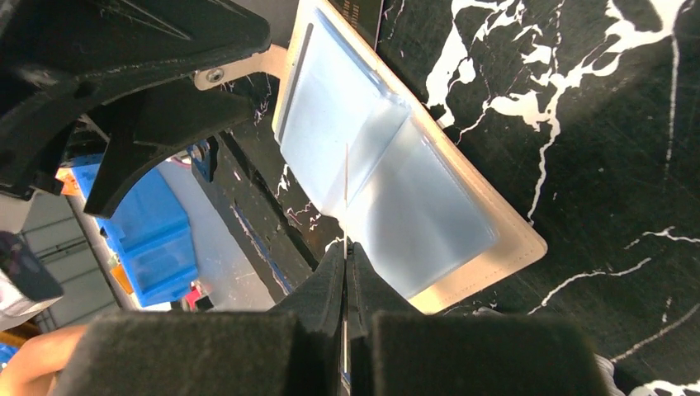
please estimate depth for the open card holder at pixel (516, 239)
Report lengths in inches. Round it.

About 5 in

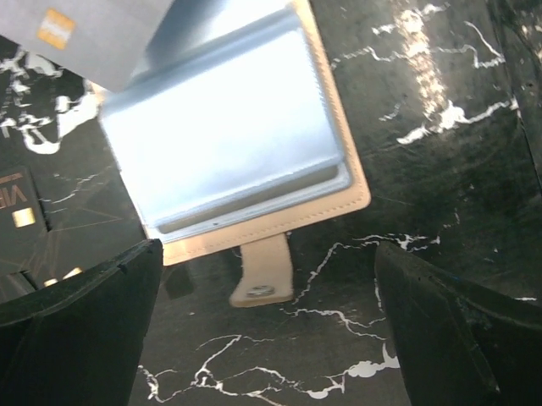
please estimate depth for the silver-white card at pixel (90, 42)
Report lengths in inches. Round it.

About 5 in

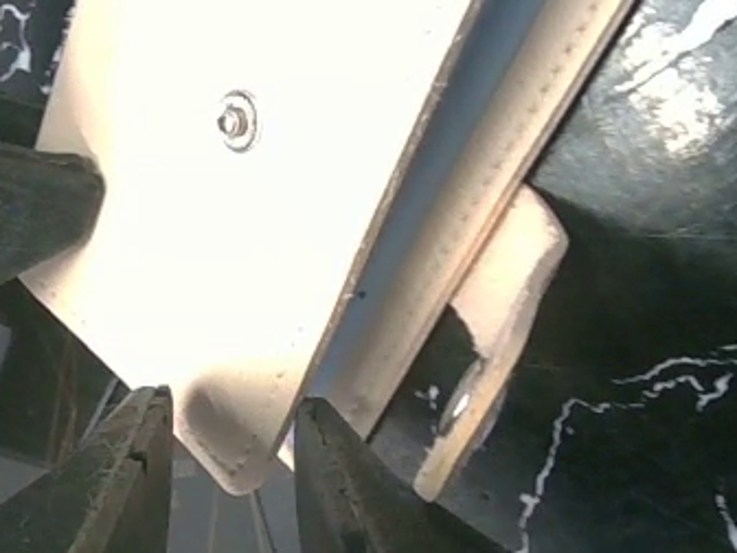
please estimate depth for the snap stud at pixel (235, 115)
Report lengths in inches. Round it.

About 5 in

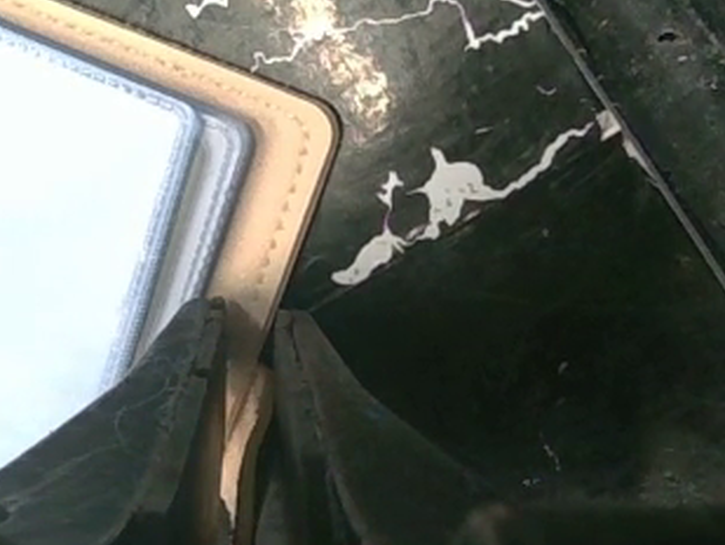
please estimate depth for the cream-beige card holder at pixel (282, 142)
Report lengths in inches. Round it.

About 6 in

